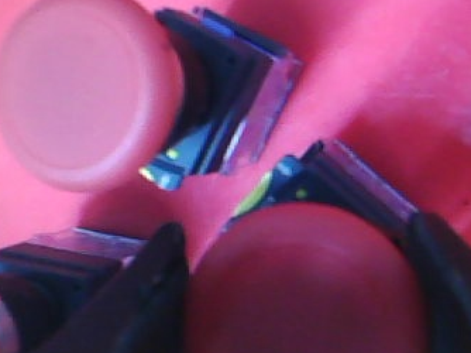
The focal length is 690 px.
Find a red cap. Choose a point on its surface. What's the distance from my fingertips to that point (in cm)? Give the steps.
Where the fingertips would meet: pixel (310, 274), depth ~ 11.7 cm
Red cap: pixel (306, 326), depth ~ 9.4 cm
Forward = object depth - fingertip depth = 9.4 - 11.7 = -2.3 cm
Right of the fingertips ~ -0.1 cm
Down from the fingertips ~ 0.1 cm
Distance = sqrt(forward**2 + right**2 + down**2) = sqrt((-2.3)**2 + (-0.1)**2 + 0.1**2) = 2.3 cm
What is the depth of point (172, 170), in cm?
16.5
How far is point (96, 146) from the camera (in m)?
0.13
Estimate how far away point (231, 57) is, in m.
0.16
